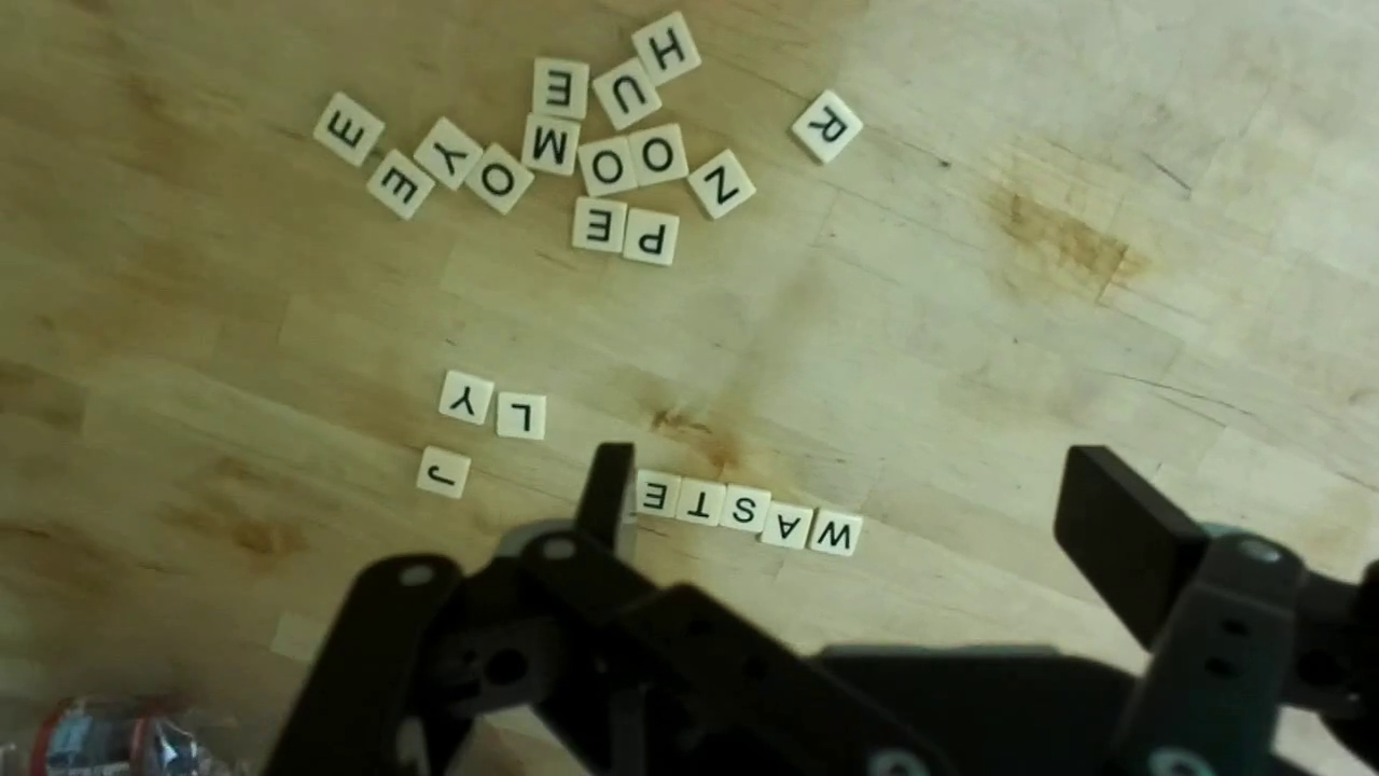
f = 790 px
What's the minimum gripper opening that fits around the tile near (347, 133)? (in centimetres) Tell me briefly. Roughly 2.0 centimeters.
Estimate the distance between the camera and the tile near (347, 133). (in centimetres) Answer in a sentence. That's 28.1 centimeters.
